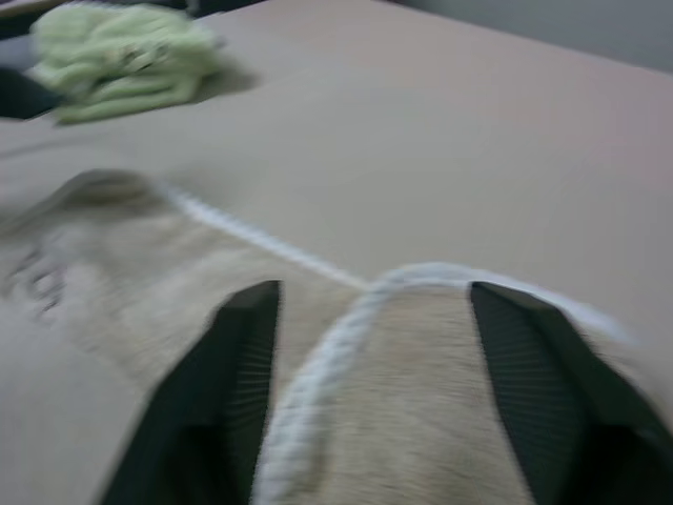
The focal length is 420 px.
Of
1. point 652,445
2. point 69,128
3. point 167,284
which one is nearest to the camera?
point 652,445

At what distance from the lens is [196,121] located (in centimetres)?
35.6

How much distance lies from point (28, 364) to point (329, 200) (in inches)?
6.90

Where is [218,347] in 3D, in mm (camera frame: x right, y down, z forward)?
(-19, 16, 70)

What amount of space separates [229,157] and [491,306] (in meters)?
0.250

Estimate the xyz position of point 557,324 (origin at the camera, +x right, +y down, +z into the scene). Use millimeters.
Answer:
(41, 13, 74)

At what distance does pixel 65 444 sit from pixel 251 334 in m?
0.140

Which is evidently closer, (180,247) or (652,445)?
(652,445)

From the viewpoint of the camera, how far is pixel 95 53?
14.96 inches

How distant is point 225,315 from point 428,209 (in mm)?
187

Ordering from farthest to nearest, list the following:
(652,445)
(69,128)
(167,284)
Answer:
(69,128), (167,284), (652,445)

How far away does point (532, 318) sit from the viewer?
7.6 centimetres

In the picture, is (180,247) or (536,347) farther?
(180,247)

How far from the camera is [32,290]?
0.221 metres

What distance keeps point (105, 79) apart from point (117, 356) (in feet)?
0.994

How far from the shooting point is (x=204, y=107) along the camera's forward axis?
0.375m

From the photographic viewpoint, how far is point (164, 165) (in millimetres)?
299

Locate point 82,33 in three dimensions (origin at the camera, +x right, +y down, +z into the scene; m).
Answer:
(-0.237, -0.209, 0.391)

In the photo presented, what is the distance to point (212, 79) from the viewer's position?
417 millimetres

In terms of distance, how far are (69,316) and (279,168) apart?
154 mm

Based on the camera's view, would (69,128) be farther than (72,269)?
Yes

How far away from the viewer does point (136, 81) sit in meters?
0.378

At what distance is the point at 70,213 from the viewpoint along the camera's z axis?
0.861 feet
